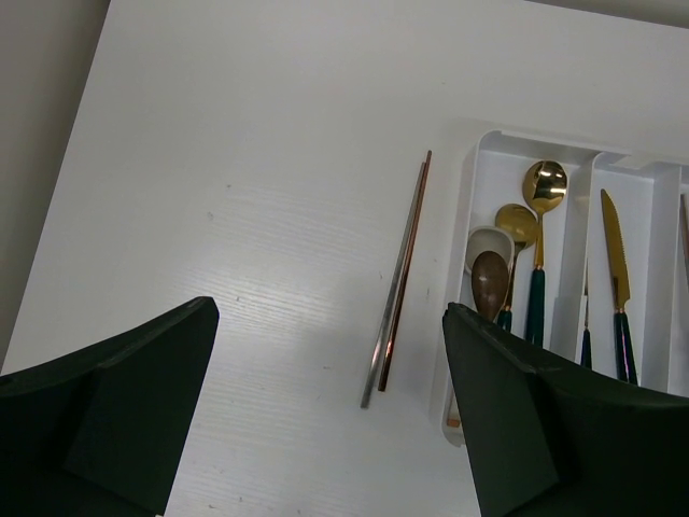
> Is the brown spoon located at (489, 271) at a distance of less than 100 mm from the tips of the gripper fingers? (yes/no)
no
> Quick one: fingertip distance to the knife located at (610, 221)?
354 mm
> Determine whether the white tray located at (644, 187) or the chopstick located at (389, 323) is closer to the gripper's fingertip.
the chopstick
